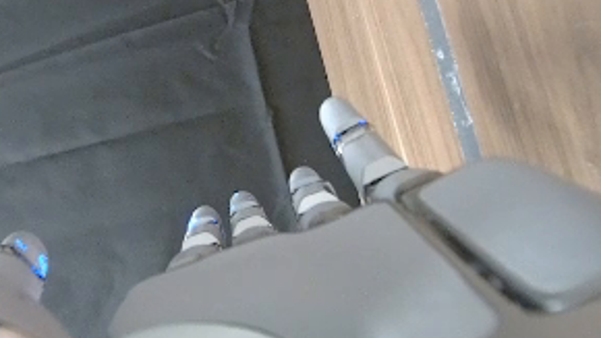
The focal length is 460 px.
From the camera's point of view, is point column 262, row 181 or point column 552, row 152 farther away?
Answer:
The farther one is point column 262, row 181.
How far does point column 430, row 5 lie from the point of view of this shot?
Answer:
Roughly 257 mm from the viewpoint.
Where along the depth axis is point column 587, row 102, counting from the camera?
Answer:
Close to 179 mm.
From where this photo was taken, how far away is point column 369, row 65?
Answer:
Depth: 373 mm.
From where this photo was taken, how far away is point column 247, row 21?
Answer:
Looks like 496 mm.
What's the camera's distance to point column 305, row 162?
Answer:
Close to 496 mm.
